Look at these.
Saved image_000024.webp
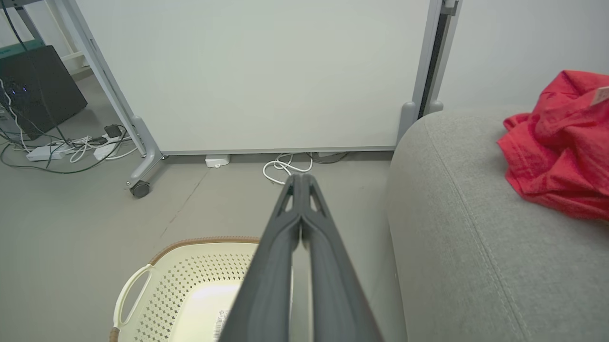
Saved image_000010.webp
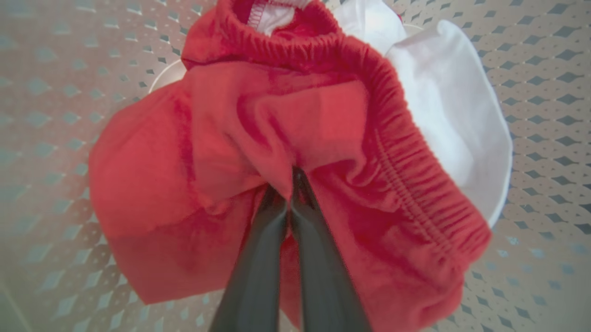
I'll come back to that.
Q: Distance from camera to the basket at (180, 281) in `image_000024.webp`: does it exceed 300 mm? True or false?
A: True
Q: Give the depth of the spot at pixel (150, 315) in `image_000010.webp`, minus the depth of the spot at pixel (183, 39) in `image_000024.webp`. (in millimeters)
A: -523 mm
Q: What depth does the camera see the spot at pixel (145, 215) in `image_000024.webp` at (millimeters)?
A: 765 mm
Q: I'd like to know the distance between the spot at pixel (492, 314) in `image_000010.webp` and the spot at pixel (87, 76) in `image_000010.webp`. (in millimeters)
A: 257 mm
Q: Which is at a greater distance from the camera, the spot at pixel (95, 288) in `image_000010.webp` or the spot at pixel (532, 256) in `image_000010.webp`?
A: The spot at pixel (532, 256) in `image_000010.webp`
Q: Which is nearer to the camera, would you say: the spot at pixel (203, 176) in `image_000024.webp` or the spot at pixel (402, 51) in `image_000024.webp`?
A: The spot at pixel (402, 51) in `image_000024.webp`
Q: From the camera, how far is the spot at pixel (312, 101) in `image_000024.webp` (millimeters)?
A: 729 mm
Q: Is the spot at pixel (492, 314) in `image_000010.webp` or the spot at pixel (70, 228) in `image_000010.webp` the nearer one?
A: The spot at pixel (70, 228) in `image_000010.webp`
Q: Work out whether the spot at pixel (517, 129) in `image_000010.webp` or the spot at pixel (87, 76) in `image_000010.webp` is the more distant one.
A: The spot at pixel (517, 129) in `image_000010.webp`
